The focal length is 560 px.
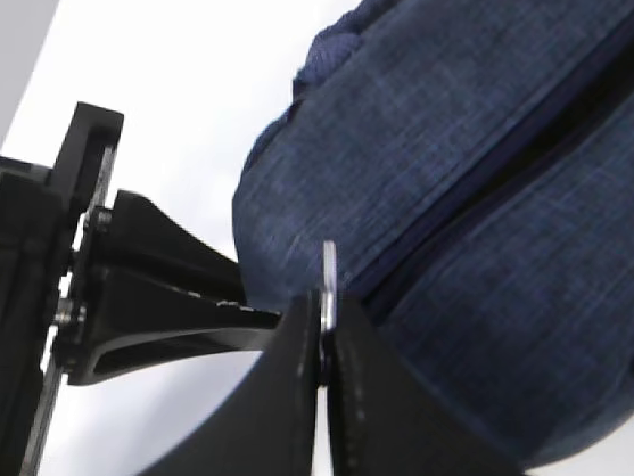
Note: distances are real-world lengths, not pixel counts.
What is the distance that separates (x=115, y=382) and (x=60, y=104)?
0.834 ft

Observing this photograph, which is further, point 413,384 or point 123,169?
point 123,169

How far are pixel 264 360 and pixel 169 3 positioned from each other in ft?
1.59

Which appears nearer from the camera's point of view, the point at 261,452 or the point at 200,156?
the point at 261,452

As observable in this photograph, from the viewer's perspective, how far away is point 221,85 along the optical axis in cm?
44.4

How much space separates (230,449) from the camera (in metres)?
0.07

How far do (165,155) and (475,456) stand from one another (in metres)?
0.40

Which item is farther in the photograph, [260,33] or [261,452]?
[260,33]

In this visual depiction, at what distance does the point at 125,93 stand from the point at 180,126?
2.75 inches

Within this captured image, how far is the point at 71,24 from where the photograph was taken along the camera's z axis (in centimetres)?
52.5

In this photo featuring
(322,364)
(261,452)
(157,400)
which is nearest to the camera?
(261,452)

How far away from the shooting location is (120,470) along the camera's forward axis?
0.35m

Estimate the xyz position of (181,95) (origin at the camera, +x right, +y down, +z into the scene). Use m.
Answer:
(-0.110, -0.116, 0.452)

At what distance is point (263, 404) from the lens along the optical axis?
0.258 ft

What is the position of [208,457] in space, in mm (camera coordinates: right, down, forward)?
(-12, 25, 66)

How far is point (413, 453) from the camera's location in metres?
0.07

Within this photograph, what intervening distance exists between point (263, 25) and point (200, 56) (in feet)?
0.19

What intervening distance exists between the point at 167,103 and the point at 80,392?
226 mm

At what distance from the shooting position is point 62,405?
37.4 cm

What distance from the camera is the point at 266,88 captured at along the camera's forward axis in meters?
0.43

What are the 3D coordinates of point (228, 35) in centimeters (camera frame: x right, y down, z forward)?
(-7.4, -16.9, 46.4)

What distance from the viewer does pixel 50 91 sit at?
0.49m

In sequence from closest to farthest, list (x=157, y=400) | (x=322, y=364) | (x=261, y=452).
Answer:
(x=261, y=452) → (x=322, y=364) → (x=157, y=400)
